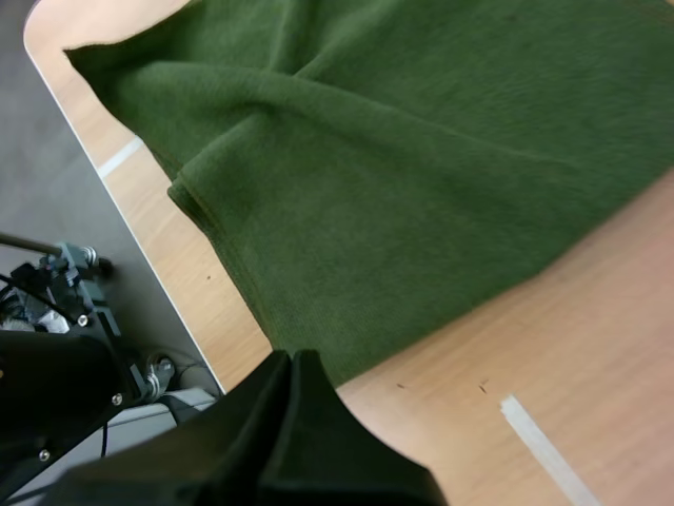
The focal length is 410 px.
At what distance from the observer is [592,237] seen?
0.249 metres

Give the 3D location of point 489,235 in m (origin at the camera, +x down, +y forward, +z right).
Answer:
(-0.013, 0.261, 0.095)

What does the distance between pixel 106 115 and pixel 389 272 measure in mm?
295

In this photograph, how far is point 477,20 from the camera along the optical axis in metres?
0.294

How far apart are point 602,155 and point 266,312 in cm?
24.2

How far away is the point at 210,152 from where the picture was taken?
1.036 feet

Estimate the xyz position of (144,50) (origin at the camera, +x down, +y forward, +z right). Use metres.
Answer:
(-0.180, 0.352, -0.171)

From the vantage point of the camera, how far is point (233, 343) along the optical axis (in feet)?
0.946

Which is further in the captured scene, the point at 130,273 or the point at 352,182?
the point at 130,273

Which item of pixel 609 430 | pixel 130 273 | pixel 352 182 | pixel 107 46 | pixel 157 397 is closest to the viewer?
pixel 609 430

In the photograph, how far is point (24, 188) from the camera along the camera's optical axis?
1.366 meters

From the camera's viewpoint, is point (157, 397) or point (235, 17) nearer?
point (235, 17)

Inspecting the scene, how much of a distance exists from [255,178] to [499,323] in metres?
0.198

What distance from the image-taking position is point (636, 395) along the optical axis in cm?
22.7

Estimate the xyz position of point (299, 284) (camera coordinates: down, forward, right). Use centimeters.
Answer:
(1.9, 28.4, -2.9)

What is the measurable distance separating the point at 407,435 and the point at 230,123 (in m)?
0.262

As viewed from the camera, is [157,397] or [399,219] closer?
[399,219]

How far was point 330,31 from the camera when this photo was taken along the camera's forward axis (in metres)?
0.322

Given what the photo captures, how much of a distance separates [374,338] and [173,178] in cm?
20.4

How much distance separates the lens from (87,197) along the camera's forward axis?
1290mm

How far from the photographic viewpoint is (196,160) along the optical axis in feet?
1.036

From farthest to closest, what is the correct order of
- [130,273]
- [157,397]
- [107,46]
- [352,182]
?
[130,273]
[157,397]
[107,46]
[352,182]

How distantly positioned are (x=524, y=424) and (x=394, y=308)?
0.333 feet
